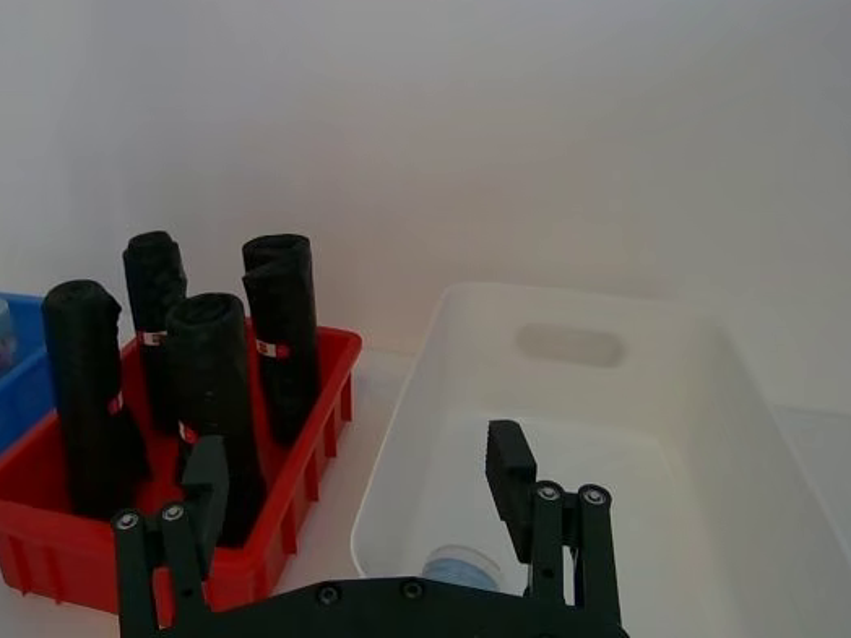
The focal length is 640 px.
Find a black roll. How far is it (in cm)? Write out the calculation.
Position in the image: (276, 260)
Edges: (257, 342), (315, 337)
Apparent size = sqrt((315 - 257)^2 + (342 - 337)^2) = 58 px
Physical size: about 4.1 cm
Depth = focal length * physical size / apparent size = 640 * 4.1 / 58 = 45.2 cm
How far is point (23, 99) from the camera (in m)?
0.623
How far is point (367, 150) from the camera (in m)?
0.548
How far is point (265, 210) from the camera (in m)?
0.596
